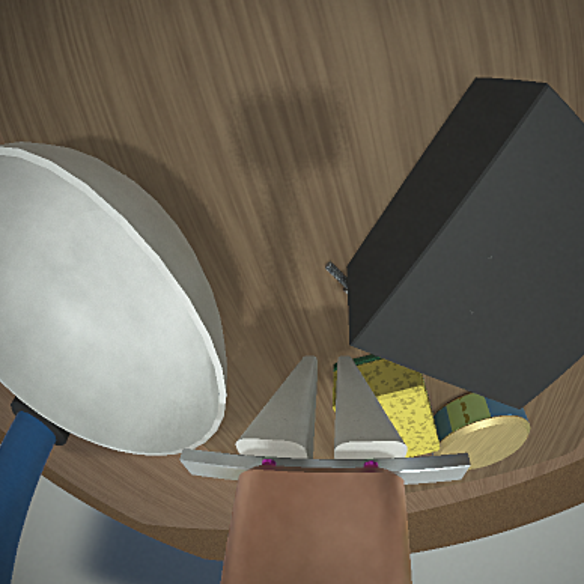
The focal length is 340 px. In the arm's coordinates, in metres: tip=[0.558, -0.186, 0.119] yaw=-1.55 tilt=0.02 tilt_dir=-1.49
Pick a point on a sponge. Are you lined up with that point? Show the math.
Sponge: pixel (399, 401)
Spot straight below the gripper: (329, 300)
Offset right in the picture ~ 0.040 m
Offset up in the picture ~ -0.047 m
Picture right, in the arm's axes = (cos(yaw), sin(yaw)) = (cos(-1.55), sin(-1.55)) = (0.021, -1.000)
Picture up, in the arm's axes = (-sin(yaw), cos(yaw)) = (1.000, 0.021)
Move = offset right * picture right + offset up * picture up = 0.040 * (0.021, -1.000) + (-0.047) * (1.000, 0.021) = (-0.046, -0.041) m
Goal = tip + move = (0.558, -0.186) + (-0.046, -0.041) = (0.512, -0.227) m
Length of the move = sqrt((-0.046)**2 + (-0.041)**2) = 0.062 m
Lined up (within 0.02 m)? 0.062 >= 0.02, so no
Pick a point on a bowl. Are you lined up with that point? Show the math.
Bowl: pixel (82, 297)
Spot straight below the gripper: (329, 300)
Offset right in the picture ~ -0.171 m
Offset up in the picture ~ 0.011 m
Picture right, in the arm's axes = (cos(yaw), sin(yaw)) = (cos(-1.55), sin(-1.55)) = (0.021, -1.000)
Picture up, in the arm's axes = (-sin(yaw), cos(yaw)) = (1.000, 0.021)
Move = offset right * picture right + offset up * picture up = -0.171 * (0.021, -1.000) + 0.011 * (1.000, 0.021) = (0.007, 0.171) m
Goal = tip + move = (0.558, -0.186) + (0.007, 0.171) = (0.565, -0.015) m
Length of the move = sqrt(0.007**2 + 0.171**2) = 0.171 m
Lined up (within 0.02 m)? 0.171 >= 0.02, so no
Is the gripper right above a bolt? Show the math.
Bolt: pixel (337, 274)
Spot straight below the gripper: (329, 300)
Offset right in the picture ~ 0.004 m
Offset up in the picture ~ 0.021 m
Picture right, in the arm's axes = (cos(yaw), sin(yaw)) = (cos(-1.55), sin(-1.55)) = (0.021, -1.000)
Picture up, in the arm's axes = (-sin(yaw), cos(yaw)) = (1.000, 0.021)
Move = offset right * picture right + offset up * picture up = 0.004 * (0.021, -1.000) + 0.021 * (1.000, 0.021) = (0.021, -0.004) m
Goal = tip + move = (0.558, -0.186) + (0.021, -0.004) = (0.579, -0.190) m
Length of the move = sqrt(0.021**2 + (-0.004)**2) = 0.021 m
Lined up (within 0.02 m)? 0.021 >= 0.02, so no
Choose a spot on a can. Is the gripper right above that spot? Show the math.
Can: pixel (480, 429)
Spot straight below the gripper: (329, 300)
Offset right in the picture ~ 0.107 m
Offset up in the picture ~ -0.094 m
Picture right, in the arm's axes = (cos(yaw), sin(yaw)) = (cos(-1.55), sin(-1.55)) = (0.021, -1.000)
Picture up, in the arm's axes = (-sin(yaw), cos(yaw)) = (1.000, 0.021)
Move = offset right * picture right + offset up * picture up = 0.107 * (0.021, -1.000) + (-0.094) * (1.000, 0.021) = (-0.092, -0.109) m
Goal = tip + move = (0.558, -0.186) + (-0.092, -0.109) = (0.466, -0.295) m
Length of the move = sqrt((-0.092)**2 + (-0.109)**2) = 0.143 m
Lined up (within 0.02 m)? 0.143 >= 0.02, so no
